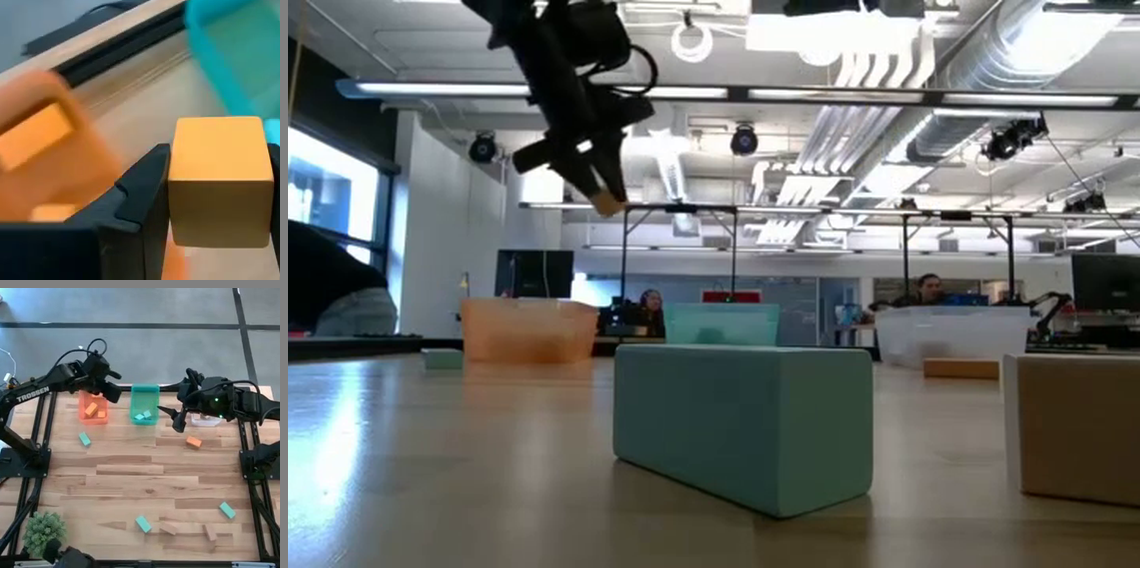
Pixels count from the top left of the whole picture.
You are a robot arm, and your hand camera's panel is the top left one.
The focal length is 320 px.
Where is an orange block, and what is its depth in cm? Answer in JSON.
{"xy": [220, 179], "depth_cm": 8.4}
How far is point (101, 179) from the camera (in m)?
0.28
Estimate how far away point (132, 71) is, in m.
0.31
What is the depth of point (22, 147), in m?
0.26
